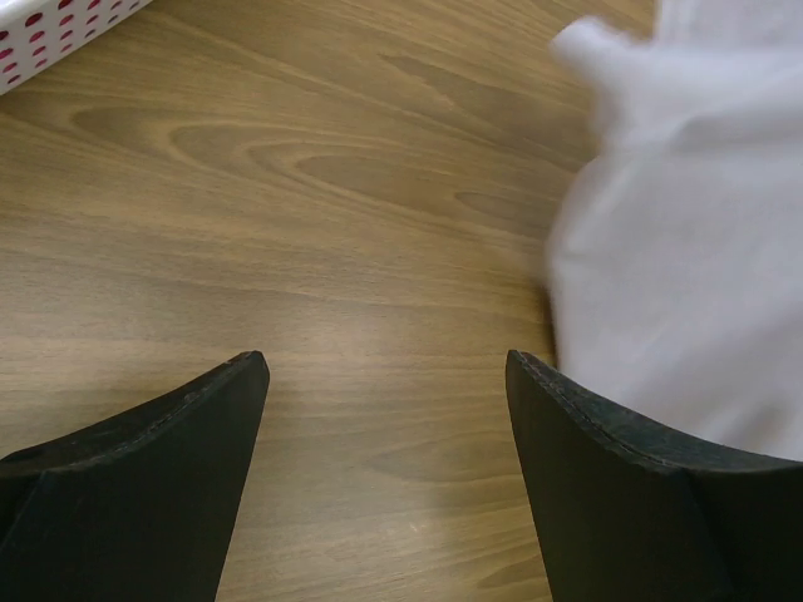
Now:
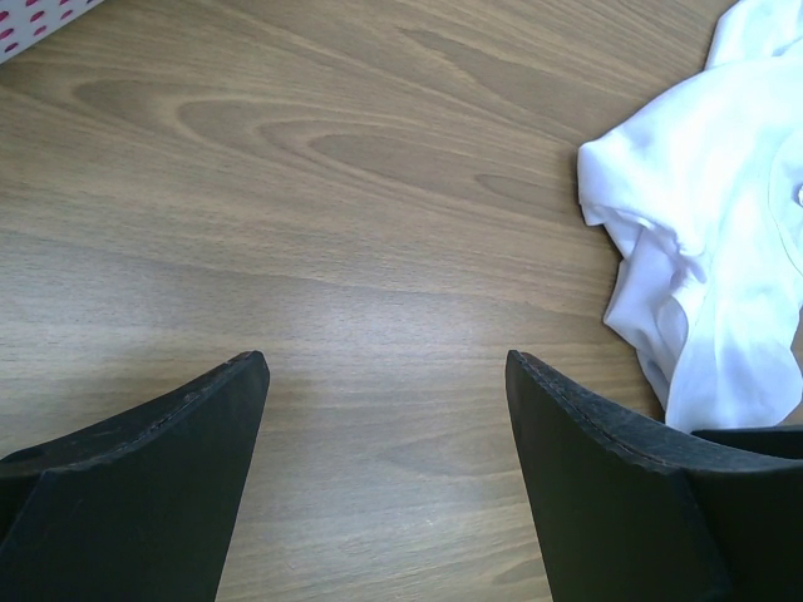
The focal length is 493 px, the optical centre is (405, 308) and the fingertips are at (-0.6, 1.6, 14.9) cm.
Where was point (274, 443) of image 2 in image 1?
[262, 451]
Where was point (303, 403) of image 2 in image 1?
[290, 412]
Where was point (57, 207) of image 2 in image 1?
[54, 227]
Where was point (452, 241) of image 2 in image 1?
[433, 256]
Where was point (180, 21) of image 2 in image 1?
[172, 52]
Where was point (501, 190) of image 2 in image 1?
[480, 206]
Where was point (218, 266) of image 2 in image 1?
[209, 282]
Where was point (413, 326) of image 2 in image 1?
[396, 338]
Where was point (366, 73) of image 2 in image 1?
[350, 98]
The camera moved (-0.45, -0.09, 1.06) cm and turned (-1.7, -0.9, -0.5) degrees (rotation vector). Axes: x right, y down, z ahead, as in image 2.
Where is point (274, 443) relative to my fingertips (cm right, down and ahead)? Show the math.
In image 1: (262, 451)
Lens distortion: small, but the shift is too small to rely on once the turn is undone
Estimated depth ~ 20.4 cm
Right of the camera = (x - centre x) * depth / focal length = (274 - 405) * 20.4 / 493 = -5.4 cm
Down from the camera = (y - centre y) * depth / focal length = (443 - 308) * 20.4 / 493 = 5.6 cm
Offset = (right, down, depth) - fingertips = (-5.4, 5.6, 20.4) - (-0.6, 1.6, 14.9) = (-4.8, 4.0, 5.5) cm
Between the fingers? no
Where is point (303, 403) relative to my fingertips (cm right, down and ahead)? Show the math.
In image 1: (290, 412)
Lens distortion: small
Without the rotation = (290, 412) rotated by (1.7, 0.9, 0.5) degrees = (298, 396)
Disparity in y = 396 - 403 = -7 px, too small to triangulate
Estimated depth ~ 21.2 cm
Right of the camera = (x - centre x) * depth / focal length = (303 - 405) * 21.2 / 493 = -4.4 cm
Down from the camera = (y - centre y) * depth / focal length = (403 - 308) * 21.2 / 493 = 4.1 cm
Offset = (right, down, depth) - fingertips = (-4.4, 4.1, 21.2) - (-0.6, 1.6, 14.9) = (-3.8, 2.5, 6.3) cm
Between the fingers? no
